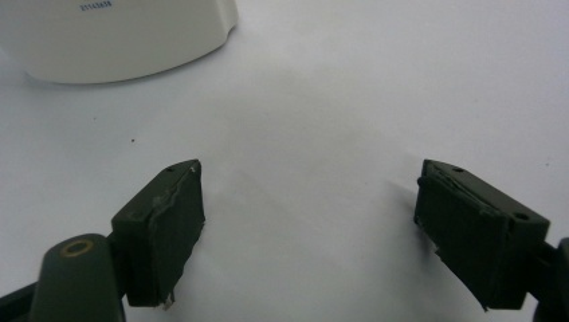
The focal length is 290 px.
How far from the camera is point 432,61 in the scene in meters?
0.137

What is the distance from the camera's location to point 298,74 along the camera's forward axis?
134mm

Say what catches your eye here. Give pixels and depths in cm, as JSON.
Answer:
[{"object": "blue-capped bottle", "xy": [114, 35], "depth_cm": 11.2}]

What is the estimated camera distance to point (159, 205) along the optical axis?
0.067 meters

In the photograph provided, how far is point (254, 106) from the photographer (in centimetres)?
12.6

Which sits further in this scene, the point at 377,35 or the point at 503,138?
the point at 377,35

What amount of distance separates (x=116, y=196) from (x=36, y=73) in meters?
0.068

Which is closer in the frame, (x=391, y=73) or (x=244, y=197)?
(x=244, y=197)

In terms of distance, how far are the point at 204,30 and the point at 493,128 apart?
12.9cm

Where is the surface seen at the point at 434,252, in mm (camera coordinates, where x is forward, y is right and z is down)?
(86, 45, 27)

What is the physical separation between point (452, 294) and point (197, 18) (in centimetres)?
13.5

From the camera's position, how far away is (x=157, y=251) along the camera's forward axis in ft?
0.207

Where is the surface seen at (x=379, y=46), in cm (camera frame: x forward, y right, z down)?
(14.1, 4.6, -5.6)

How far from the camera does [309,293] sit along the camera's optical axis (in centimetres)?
9.3

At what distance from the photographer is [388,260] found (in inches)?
3.84

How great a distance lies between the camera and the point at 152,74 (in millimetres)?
134

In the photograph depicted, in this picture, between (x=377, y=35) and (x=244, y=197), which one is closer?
(x=244, y=197)

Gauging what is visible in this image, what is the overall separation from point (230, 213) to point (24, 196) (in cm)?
7.8
